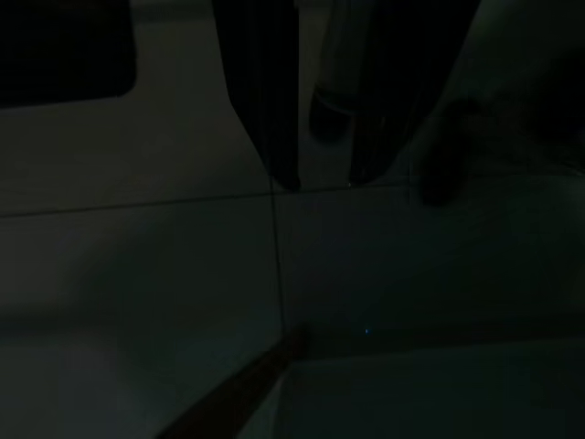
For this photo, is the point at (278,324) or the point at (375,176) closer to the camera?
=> Pretty sure it's the point at (375,176).
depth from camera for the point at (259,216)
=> Looks like 64.2cm.
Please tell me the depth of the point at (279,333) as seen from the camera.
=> 65.3cm, roughly.
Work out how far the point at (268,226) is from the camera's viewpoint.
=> Looks like 64.2cm.
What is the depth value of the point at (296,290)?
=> Approximately 66.4cm.
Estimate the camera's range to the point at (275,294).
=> It's 65.1cm away.
